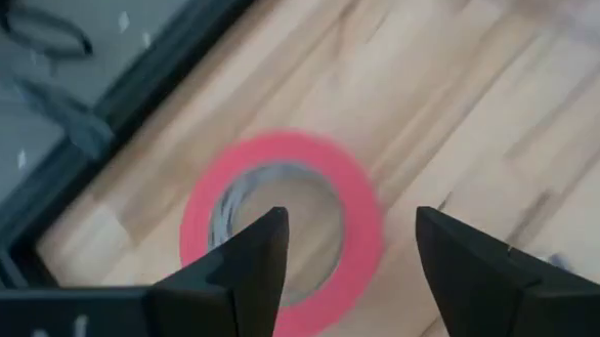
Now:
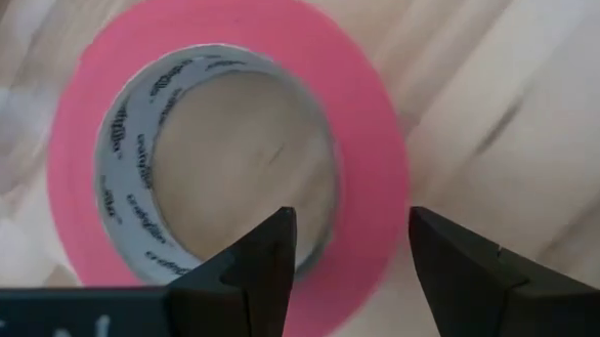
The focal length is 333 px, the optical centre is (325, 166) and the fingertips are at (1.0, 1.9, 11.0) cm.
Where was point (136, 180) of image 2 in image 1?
[224, 232]
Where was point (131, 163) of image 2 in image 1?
[224, 223]
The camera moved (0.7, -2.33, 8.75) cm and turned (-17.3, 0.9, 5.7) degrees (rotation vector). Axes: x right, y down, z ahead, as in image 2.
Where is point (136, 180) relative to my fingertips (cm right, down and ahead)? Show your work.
In image 1: (224, 232)
Lens distortion: small
Without the rotation = (224, 232) rotated by (17.3, -0.9, -5.7) degrees = (222, 141)
Parallax in x = 222 − 136 = 86 px
Pixels from centre = 222 − 325 = -103 px
Depth = (focal length × move right − pixels from centre × move ahead) ÷ parallax = (333 × 0.7 − (-103) × 8.75) ÷ 86 = (233.1 − (-901.25)) ÷ 86 = 1134.35 ÷ 86 = 13.2 cm
Right of the camera = (x − centre x) × depth ÷ focal length = (136 − 325) × 13.2 ÷ 333 = -7.5 cm
Down from the camera = (y − centre y) × depth ÷ focal length = (180 − 166) × 13.2 ÷ 333 = 0.6 cm
Offset = (right, down, depth) − fingertips = (-7.5, 0.6, 13.2) − (1.0, 1.9, 11.0) = (-8.5, -1.3, 2.2) cm
Is that point where the fingertips would close? no
